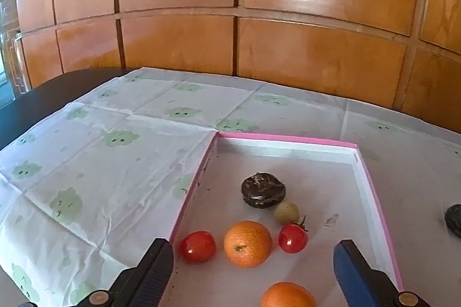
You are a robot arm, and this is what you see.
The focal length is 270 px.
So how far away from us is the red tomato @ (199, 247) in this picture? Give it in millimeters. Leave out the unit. 218
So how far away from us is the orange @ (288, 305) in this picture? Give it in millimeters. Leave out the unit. 169
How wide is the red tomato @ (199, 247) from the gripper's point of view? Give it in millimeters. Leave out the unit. 31
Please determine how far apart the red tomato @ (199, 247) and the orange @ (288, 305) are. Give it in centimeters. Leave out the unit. 8.9
